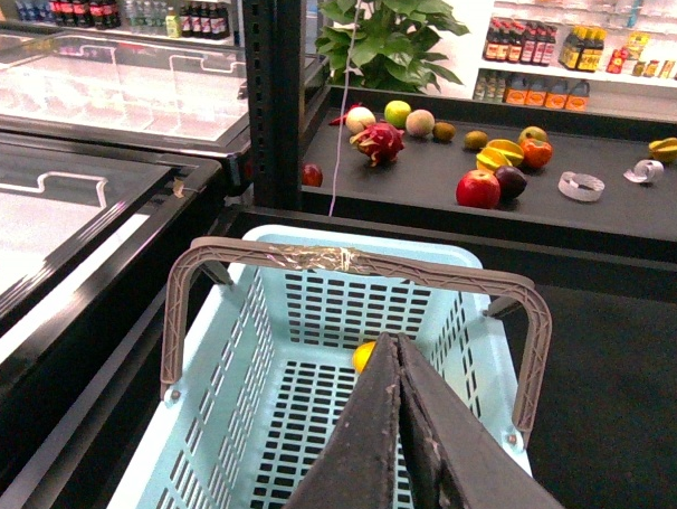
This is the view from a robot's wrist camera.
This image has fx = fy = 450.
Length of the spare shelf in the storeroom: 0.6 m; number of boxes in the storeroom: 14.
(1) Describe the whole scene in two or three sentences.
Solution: A pale mint-coloured basket with a brown handle stands in the foreground, with a yellow item inside and a dark gripper reaching over it. Behind it, assorted fruit is spread out on a dark surface near a leafy green plant. Rows of bottles line the shelves at the back.
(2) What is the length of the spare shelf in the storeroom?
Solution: It is 0.6 m.
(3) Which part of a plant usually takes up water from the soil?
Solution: The roots usually take up water from the soil.
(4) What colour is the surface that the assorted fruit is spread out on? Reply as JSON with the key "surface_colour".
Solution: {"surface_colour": "dark grey"}
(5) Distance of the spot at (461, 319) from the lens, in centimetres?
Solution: 51.3cm.
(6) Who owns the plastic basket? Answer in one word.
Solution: Unknown
